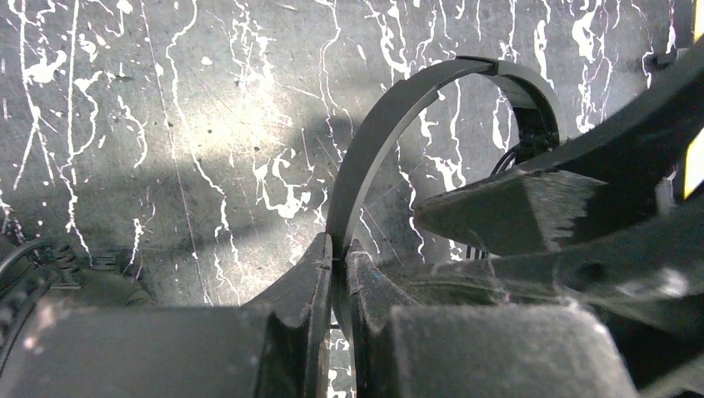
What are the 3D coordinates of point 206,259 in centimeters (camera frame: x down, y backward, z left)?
(3.8, -22.4, 9.2)

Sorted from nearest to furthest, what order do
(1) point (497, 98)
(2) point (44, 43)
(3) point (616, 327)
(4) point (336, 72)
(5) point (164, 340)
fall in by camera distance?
1. (5) point (164, 340)
2. (3) point (616, 327)
3. (2) point (44, 43)
4. (4) point (336, 72)
5. (1) point (497, 98)

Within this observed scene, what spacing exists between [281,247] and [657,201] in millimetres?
195

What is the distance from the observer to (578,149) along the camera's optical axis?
128 mm

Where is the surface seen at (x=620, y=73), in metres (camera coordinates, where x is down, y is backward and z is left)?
(-0.121, -0.349, -0.258)

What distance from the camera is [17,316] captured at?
128 mm

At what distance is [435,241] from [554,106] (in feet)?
0.48

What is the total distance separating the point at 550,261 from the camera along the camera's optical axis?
0.10 meters

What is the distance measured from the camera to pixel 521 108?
17.4 centimetres

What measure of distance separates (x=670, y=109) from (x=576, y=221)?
0.05 metres

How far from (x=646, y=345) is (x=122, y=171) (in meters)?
0.24

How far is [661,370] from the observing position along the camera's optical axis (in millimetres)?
84

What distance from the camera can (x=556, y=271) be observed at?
9.4cm

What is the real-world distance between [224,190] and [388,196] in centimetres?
11.6

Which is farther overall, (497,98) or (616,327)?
(497,98)

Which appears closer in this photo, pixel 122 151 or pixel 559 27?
pixel 122 151

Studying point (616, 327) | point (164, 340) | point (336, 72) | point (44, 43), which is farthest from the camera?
point (336, 72)

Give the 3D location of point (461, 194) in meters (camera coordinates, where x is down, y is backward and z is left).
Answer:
(-0.002, -0.156, -0.047)

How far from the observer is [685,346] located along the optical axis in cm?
8.0

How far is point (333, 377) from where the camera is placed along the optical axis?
26.5 centimetres

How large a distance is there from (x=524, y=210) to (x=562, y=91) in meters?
0.24

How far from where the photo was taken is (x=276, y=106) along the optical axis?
0.23 m
